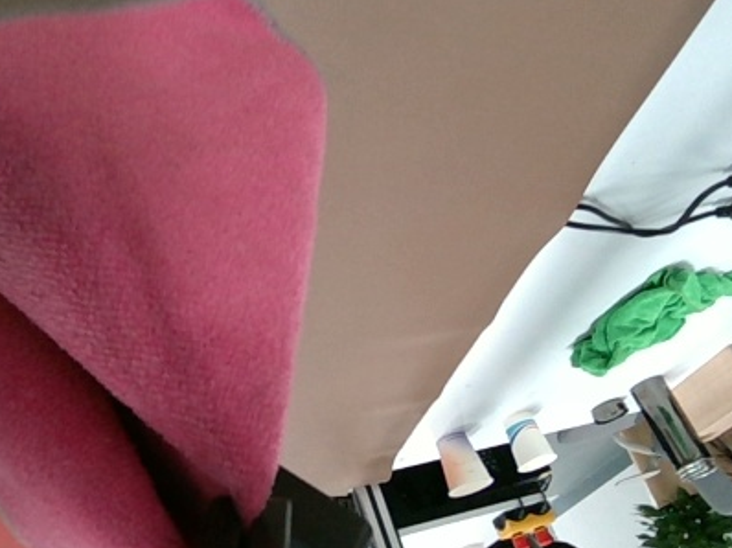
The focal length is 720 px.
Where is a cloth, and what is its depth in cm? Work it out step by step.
Pixel: (679, 289)
Opposite edges: (572, 361), (716, 272)
Size in the image = sqrt((716 - 572)**2 + (361 - 272)**2) = 169 px
True size ~ 21.8 cm
Distance = focal length * true size / size in the image = 720 * 21.8 / 169 = 92.9 cm
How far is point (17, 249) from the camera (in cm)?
15.3
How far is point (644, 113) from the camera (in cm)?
57.9
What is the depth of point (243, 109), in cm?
18.4
